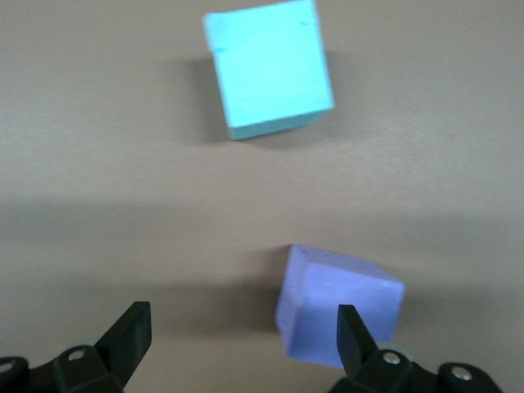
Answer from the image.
1. I need to center on the small matte purple foam cube. Shift left or right? Tell me briefly.
My answer: right.
2. Find: distance between gripper tips and the light blue block at (266, 48). Tell me briefly.
That's about 14.6 cm.
3. Using the camera on the wrist, should the hand be nudged up or down to point right at the small matte purple foam cube? Tell me briefly.
Move the hand up.
